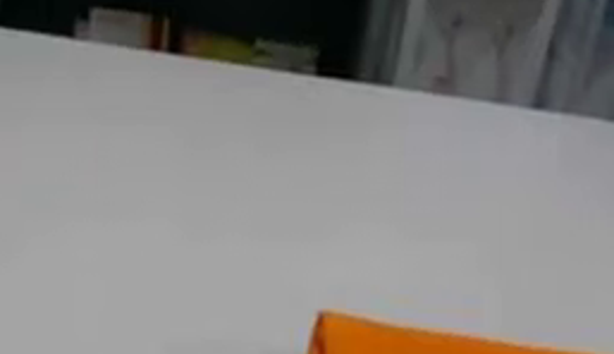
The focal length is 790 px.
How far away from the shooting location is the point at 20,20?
1920mm

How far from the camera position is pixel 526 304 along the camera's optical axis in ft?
1.10

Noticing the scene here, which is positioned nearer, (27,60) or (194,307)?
(194,307)

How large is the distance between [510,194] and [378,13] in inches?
54.05

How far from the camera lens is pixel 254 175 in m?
0.42

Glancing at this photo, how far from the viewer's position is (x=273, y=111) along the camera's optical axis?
537 mm

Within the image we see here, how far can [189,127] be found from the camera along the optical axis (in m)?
0.48

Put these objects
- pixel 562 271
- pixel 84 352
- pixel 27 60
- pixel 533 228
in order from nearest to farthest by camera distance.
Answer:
pixel 84 352, pixel 562 271, pixel 533 228, pixel 27 60

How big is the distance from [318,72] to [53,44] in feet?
4.32

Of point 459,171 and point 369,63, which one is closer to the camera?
point 459,171

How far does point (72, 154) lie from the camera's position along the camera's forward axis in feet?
1.36

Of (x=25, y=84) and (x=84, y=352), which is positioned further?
(x=25, y=84)

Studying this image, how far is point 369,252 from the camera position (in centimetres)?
36.0

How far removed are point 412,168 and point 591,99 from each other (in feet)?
5.41

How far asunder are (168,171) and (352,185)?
9.8 centimetres

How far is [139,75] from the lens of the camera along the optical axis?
566 mm

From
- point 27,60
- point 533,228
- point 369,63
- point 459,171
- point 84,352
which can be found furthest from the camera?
point 369,63

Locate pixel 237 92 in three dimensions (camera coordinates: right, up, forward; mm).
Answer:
(-48, 58, 566)

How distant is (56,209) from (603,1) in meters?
1.48

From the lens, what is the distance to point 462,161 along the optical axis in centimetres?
50.0

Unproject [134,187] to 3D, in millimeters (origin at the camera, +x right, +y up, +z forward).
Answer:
(-83, -6, 388)

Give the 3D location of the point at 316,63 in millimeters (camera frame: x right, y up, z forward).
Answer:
(24, 252, 1847)

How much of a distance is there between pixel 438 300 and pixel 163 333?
0.12m
